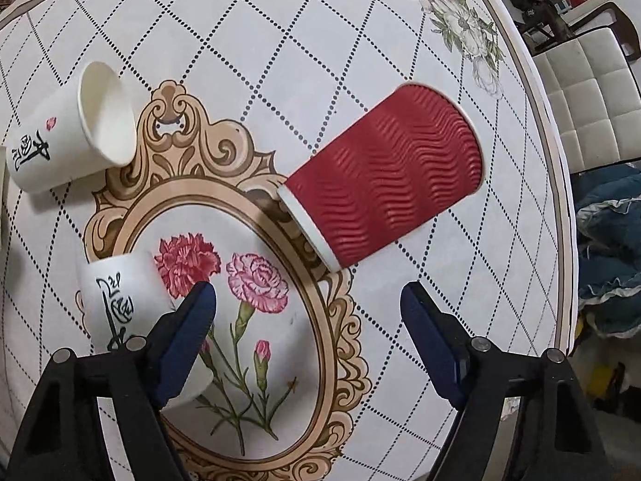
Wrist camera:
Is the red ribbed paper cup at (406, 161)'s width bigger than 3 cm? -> yes
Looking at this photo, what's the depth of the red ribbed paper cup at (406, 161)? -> 14.0 cm
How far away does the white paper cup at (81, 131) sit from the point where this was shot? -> 11.3 cm
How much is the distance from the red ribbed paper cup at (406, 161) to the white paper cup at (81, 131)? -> 17.4 cm
